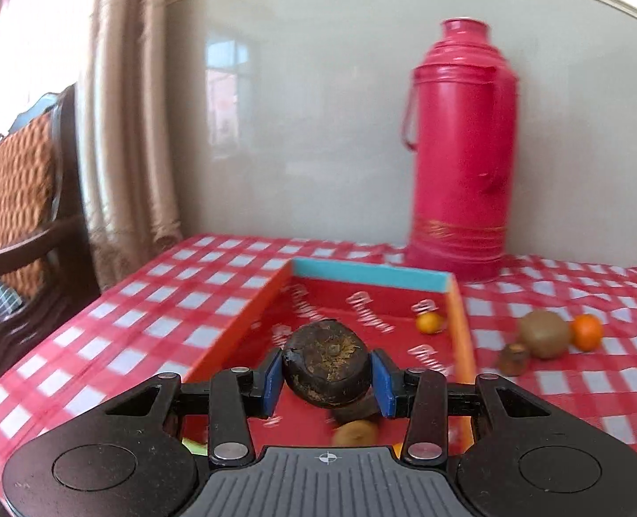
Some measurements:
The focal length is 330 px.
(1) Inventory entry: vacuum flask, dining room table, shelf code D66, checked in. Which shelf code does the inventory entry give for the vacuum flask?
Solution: D66
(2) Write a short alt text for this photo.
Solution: A robot gripper holds a dark round object above a shallow box on a checked tablecloth, with a tall flask behind.
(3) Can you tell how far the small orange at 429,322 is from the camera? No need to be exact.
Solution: 30 centimeters.
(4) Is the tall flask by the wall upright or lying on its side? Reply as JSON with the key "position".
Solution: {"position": "upright"}
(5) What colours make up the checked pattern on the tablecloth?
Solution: The tablecloth is checked in red and white.
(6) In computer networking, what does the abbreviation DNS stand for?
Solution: Domain Name System
